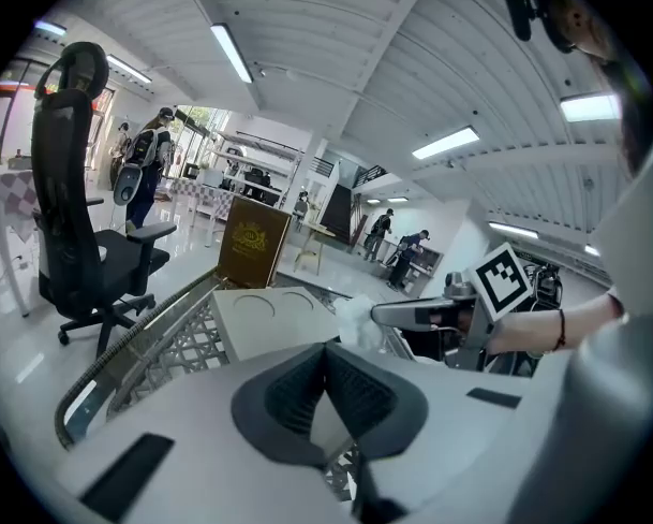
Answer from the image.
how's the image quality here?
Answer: Bright, strong fisheye distortion, a bit soft
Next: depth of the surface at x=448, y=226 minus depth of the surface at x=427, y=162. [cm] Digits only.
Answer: 57
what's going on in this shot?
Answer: A wrist or hand-held gripper camera looks over a glass-topped woven table with a few items on it, in a bright, open white room with several people and a black office chair.
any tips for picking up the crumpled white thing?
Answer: Pinch it gently from above; it looks soft and light
